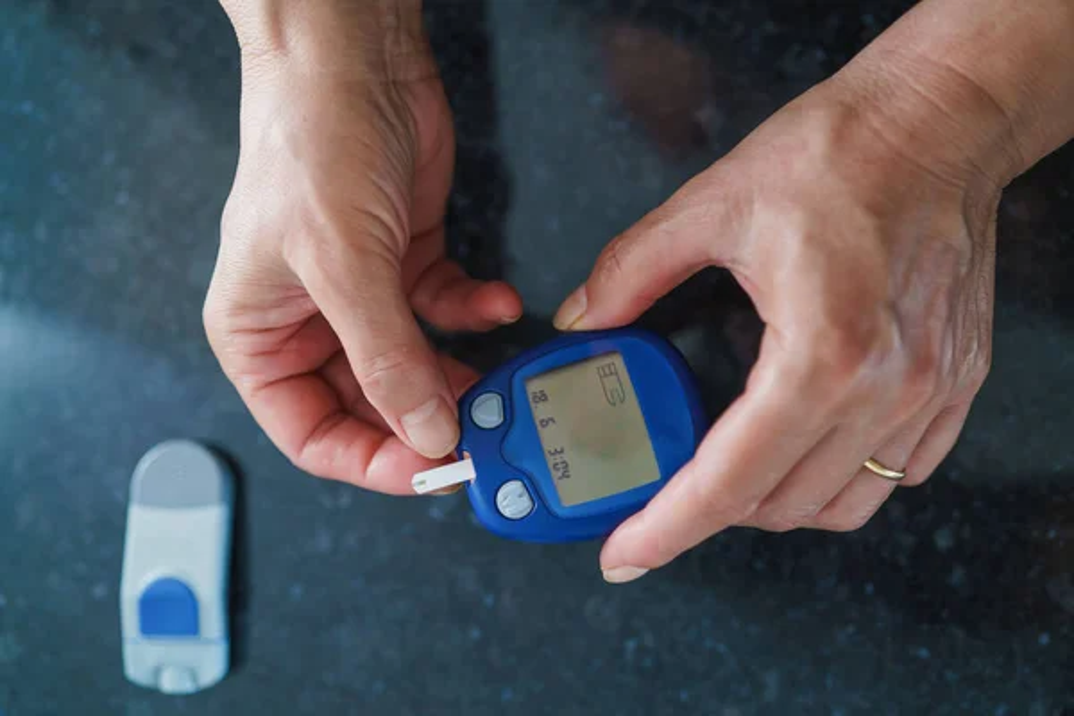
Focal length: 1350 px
**Question:** Check whether the distance from the camera to the digital display exceeds 60 centimetres. Reply YES or NO.
**Answer:** NO.

**Question:** Check whether the distance from the camera to point (x=310, y=607) exceeds 80 centimetres. Reply YES or NO.
**Answer:** NO.

**Question:** Check whether the distance from the camera to point (x=357, y=519) exceeds 20 centimetres. Reply YES or NO.
**Answer:** YES.

**Question:** Check whether the distance from the camera to point (x=344, y=527) exceeds 20 centimetres. Reply YES or NO.
**Answer:** YES.

**Question:** Check whether the distance from the camera to point (x=31, y=233) exceeds 90 centimetres. Reply YES or NO.
**Answer:** NO.

